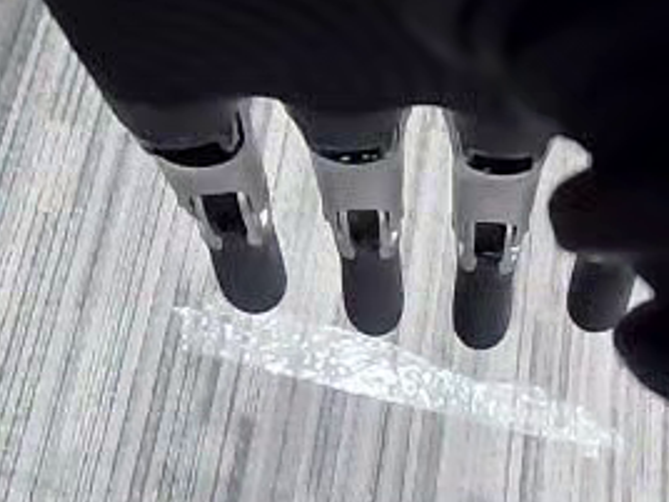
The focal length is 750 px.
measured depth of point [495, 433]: 0.645 m
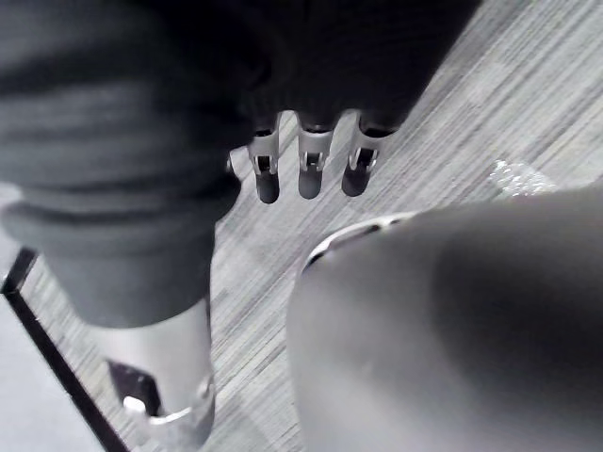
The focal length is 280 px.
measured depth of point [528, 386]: 0.092 m
